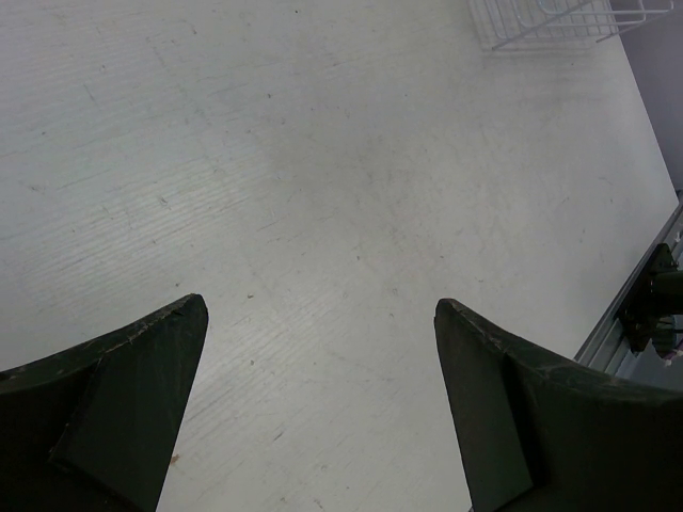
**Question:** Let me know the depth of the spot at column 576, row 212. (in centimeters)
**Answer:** 52.9 centimeters

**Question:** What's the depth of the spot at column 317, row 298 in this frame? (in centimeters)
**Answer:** 30.8 centimeters

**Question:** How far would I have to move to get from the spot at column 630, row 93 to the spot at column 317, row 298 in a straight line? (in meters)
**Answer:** 0.679 meters

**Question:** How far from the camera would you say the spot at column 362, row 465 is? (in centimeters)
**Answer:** 31.2 centimeters

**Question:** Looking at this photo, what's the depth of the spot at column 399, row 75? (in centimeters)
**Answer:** 38.3 centimeters

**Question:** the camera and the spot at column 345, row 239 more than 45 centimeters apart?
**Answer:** no

